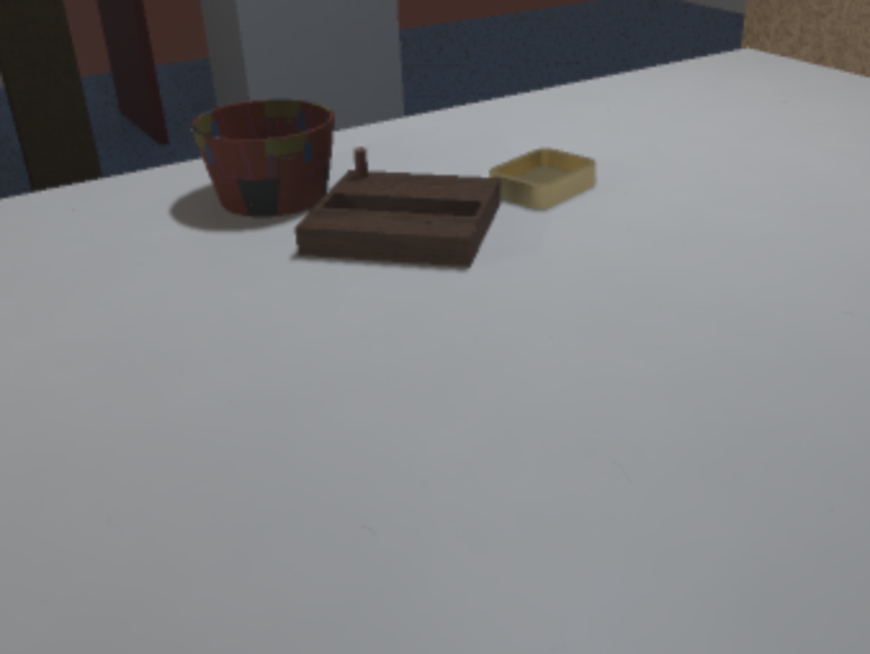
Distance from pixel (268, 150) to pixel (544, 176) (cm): 26
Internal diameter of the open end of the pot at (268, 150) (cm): 12
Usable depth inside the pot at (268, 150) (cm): 7
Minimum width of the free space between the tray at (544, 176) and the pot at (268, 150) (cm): 15
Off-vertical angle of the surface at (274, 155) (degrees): 9
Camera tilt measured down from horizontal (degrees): 29
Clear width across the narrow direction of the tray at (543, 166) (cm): 6
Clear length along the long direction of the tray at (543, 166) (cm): 8
